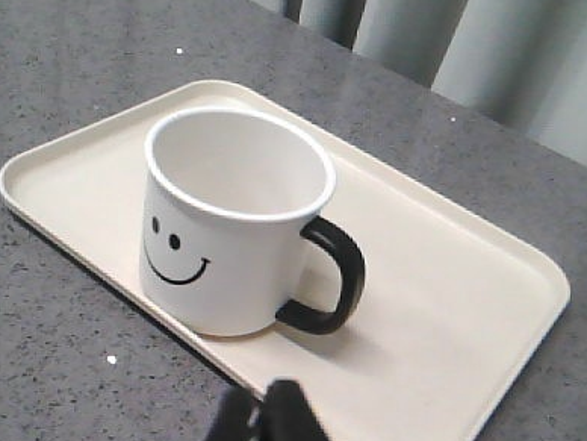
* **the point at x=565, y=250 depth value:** 515 millimetres
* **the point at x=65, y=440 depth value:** 322 millimetres
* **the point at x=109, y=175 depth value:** 470 millimetres
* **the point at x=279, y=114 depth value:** 557 millimetres
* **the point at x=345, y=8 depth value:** 712 millimetres
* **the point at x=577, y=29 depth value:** 604 millimetres
